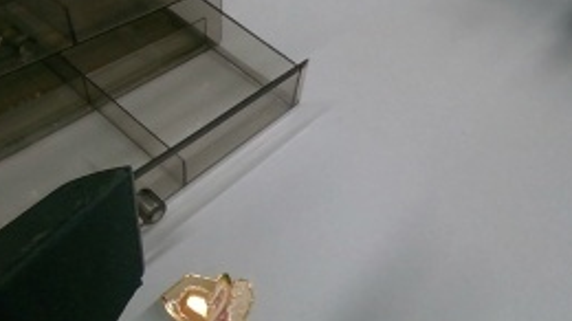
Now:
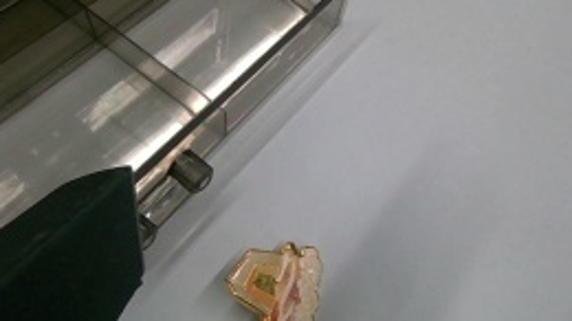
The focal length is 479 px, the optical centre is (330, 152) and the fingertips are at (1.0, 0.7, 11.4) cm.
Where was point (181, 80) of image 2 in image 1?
[157, 139]
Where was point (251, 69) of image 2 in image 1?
[209, 125]
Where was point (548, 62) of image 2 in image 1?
[482, 143]
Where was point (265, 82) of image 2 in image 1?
[223, 142]
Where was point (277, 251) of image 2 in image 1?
[212, 279]
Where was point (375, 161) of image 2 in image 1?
[314, 215]
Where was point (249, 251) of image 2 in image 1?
[187, 276]
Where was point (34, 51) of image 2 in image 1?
[36, 106]
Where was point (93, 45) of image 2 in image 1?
[86, 106]
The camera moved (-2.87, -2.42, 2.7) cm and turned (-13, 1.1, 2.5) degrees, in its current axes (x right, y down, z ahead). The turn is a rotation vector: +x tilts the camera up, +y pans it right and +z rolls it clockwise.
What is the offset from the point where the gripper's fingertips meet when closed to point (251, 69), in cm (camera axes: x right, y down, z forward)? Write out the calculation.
Same point in image 1: (209, 125)
Lens distortion: small
Corrected for the turn = (209, 125) rotated by (13, -1.1, -2.5) degrees = (191, 18)
Parallax in x = 191 - 251 = -60 px
Pixels from centre = 191 - 330 = -139 px
Depth = (focal length * move right - pixels from centre * move ahead) / parallax = (479 * (-2.87) - (-139) * 2.7) / (-60) = (-1374.73 - (-375.3)) / (-60) = -999.43 / (-60) = 16.7 cm
Right of the camera = (x - centre x) * depth / focal length = (251 - 330) * 16.7 / 479 = -2.8 cm
Down from the camera = (y - centre y) * depth / focal length = (69 - 152) * 16.7 / 479 = -2.9 cm
From the fingertips = (right, down, depth) - fingertips = (-2.8, -2.9, 16.7) - (1.0, 0.7, 11.4) = (-3.8, -3.6, 5.3) cm
Between the fingers? no
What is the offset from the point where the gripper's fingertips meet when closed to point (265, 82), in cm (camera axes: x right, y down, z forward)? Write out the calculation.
Same point in image 1: (223, 142)
Lens distortion: small
Corrected for the turn = (223, 142) rotated by (13, -1.1, -2.5) degrees = (207, 36)
Parallax in x = 207 - 265 = -58 px
Pixels from centre = 207 - 330 = -123 px
Depth = (focal length * move right - pixels from centre * move ahead) / parallax = (479 * (-2.87) - (-123) * 2.7) / (-58) = (-1374.73 - (-332.1)) / (-58) = -1042.63 / (-58) = 18.0 cm
Right of the camera = (x - centre x) * depth / focal length = (265 - 330) * 18.0 / 479 = -2.4 cm
Down from the camera = (y - centre y) * depth / focal length = (82 - 152) * 18.0 / 479 = -2.6 cm
From the fingertips = (right, down, depth) - fingertips = (-2.4, -2.6, 18.0) - (1.0, 0.7, 11.4) = (-3.4, -3.3, 6.6) cm
Between the fingers? no
